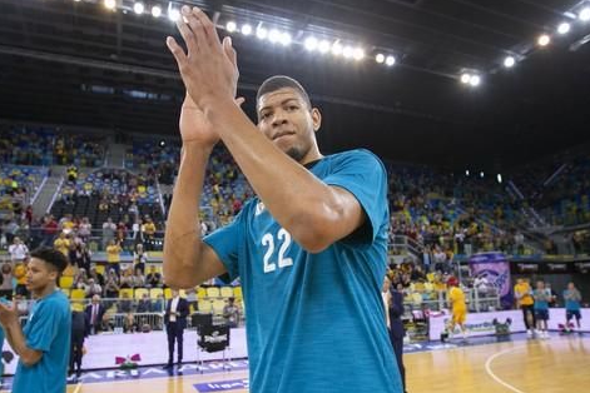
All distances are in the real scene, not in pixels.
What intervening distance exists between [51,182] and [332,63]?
45.4 ft

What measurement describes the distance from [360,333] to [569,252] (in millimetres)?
26707

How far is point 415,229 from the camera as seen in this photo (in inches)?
863

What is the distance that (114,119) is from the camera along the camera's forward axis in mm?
23924

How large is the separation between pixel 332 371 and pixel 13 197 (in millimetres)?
19750

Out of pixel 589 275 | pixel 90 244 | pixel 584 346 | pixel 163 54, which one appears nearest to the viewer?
pixel 584 346

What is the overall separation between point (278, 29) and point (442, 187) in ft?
61.7

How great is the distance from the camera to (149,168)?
22796mm

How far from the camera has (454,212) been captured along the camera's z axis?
1062 inches

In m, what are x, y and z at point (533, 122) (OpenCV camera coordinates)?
(13.81, -4.27, 25.42)

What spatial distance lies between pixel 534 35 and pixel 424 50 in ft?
13.2

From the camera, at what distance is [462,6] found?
15.5 metres

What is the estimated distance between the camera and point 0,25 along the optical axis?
51.9 ft

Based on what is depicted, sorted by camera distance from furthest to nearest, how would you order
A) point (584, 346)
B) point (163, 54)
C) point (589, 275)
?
point (589, 275) > point (163, 54) > point (584, 346)

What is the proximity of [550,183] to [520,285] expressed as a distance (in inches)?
745

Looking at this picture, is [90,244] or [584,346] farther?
[90,244]

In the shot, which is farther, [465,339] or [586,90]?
[586,90]

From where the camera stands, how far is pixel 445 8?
50.7 feet

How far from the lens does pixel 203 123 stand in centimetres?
115

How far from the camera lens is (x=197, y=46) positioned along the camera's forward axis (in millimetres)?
951

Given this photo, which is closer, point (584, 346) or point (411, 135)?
point (584, 346)

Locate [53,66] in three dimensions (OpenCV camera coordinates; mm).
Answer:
(-10453, -5562, 18482)

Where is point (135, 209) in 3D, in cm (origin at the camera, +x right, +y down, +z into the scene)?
(-662, 57, 1752)
